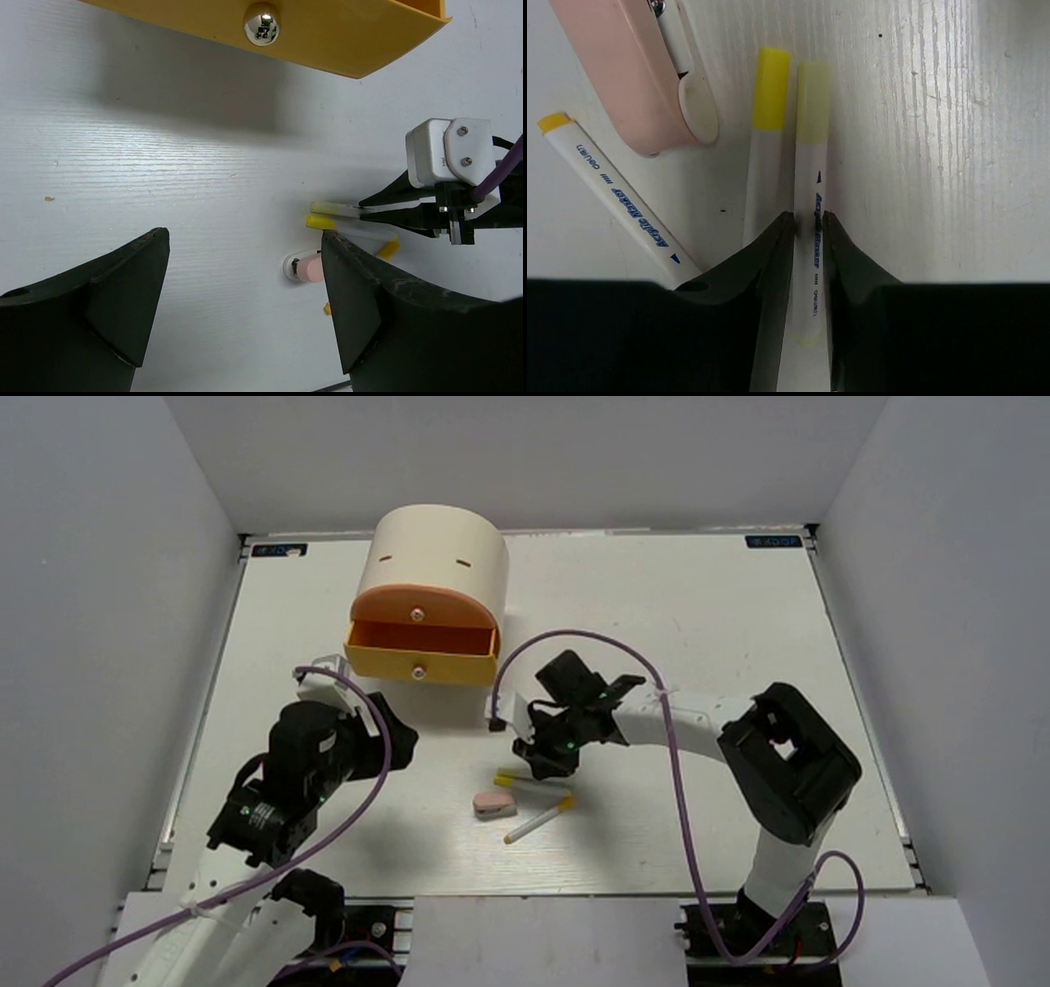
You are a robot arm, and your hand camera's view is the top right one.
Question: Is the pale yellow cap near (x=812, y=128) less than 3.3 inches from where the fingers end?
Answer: yes

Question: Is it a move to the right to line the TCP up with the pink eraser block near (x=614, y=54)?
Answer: no

